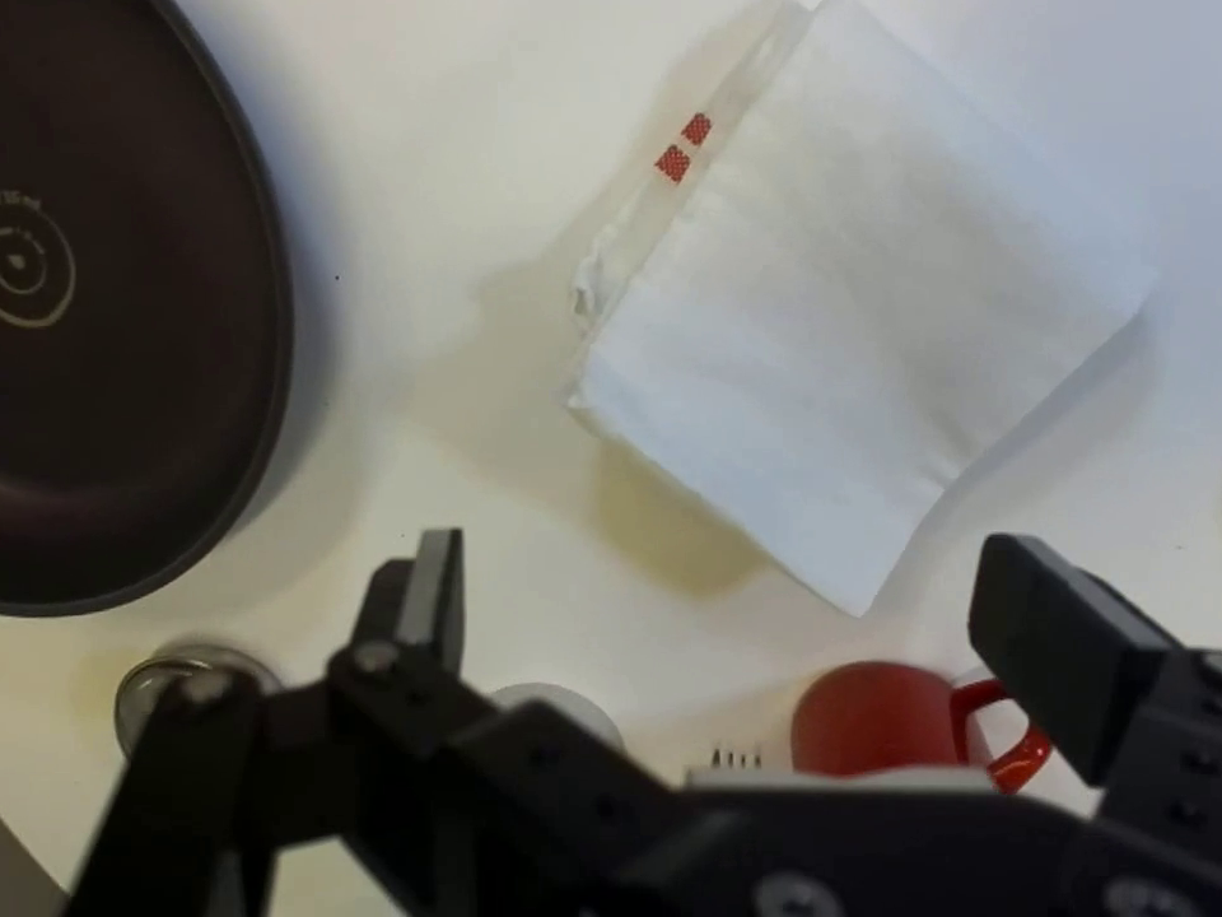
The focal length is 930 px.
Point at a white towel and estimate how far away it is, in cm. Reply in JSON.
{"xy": [858, 282], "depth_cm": 33.3}
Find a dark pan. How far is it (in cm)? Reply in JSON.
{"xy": [9, 335], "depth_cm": 43.9}
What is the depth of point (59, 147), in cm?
40.2
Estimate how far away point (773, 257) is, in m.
0.335
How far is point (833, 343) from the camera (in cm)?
34.2
